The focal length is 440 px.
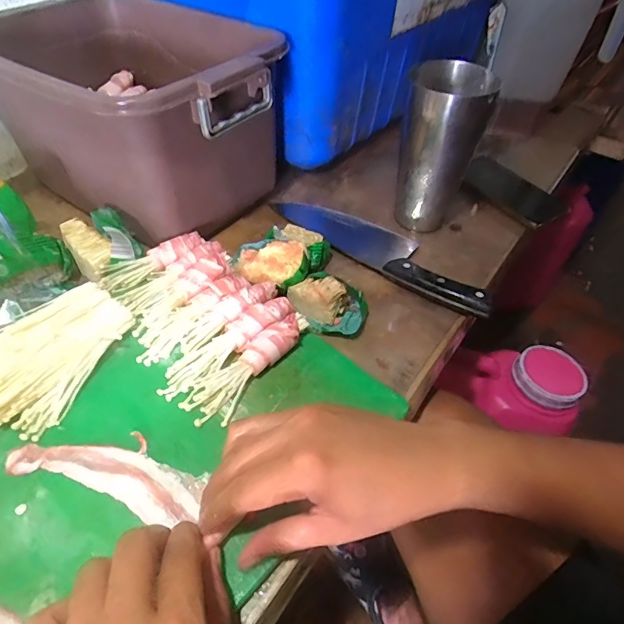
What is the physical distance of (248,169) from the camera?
51.6cm

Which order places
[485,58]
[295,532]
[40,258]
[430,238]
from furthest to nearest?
[485,58] → [430,238] → [40,258] → [295,532]

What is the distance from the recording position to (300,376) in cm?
38.2

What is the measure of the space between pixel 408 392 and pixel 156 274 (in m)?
0.268

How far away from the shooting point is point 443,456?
0.878 ft

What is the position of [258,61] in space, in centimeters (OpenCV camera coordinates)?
(-5.2, -24.6, 42.7)

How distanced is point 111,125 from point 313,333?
0.845ft

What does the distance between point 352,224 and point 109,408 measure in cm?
34.3

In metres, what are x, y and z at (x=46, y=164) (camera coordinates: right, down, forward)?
(-0.325, -0.181, 0.534)

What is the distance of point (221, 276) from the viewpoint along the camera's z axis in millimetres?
441

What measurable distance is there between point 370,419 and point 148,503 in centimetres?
16.7

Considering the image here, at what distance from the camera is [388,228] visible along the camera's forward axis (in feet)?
1.799

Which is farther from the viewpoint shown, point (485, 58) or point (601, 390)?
point (601, 390)

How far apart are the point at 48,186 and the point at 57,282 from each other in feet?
0.681

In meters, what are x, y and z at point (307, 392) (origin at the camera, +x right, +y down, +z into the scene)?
(-0.004, 0.069, 0.370)

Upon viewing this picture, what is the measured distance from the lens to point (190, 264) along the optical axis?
17.27 inches

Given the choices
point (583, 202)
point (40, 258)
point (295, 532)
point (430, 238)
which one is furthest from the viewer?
point (583, 202)

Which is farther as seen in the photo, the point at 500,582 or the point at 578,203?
the point at 578,203

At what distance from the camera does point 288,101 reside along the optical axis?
546 mm

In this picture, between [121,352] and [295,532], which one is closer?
[295,532]

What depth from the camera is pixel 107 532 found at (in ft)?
0.968

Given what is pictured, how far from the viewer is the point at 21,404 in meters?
0.339

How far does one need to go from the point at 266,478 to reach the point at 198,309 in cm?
20.3
